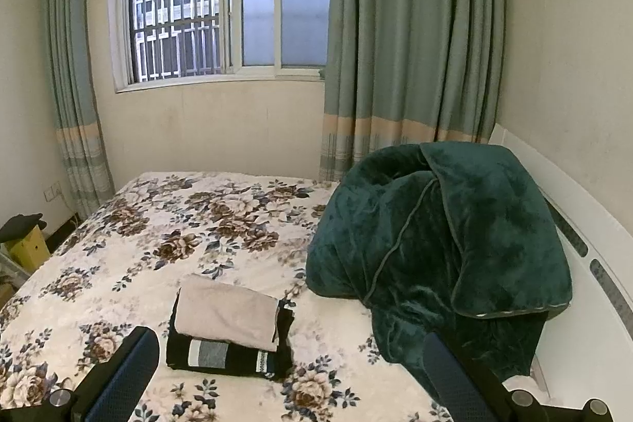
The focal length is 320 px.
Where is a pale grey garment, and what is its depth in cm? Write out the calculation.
Pixel: (213, 310)
Endpoints: (177, 303), (277, 320)
Apparent span = sqrt((277 - 177)^2 + (320 - 303)^2) = 101 px
Physical span ≈ 24.4 cm
Distance = focal length * physical span / apparent span = 320 * 24.4 / 101 = 77.3 cm
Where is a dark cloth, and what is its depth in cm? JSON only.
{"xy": [442, 235], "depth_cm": 82.8}
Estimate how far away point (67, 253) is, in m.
1.064
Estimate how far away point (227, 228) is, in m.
1.195
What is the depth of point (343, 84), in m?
1.343
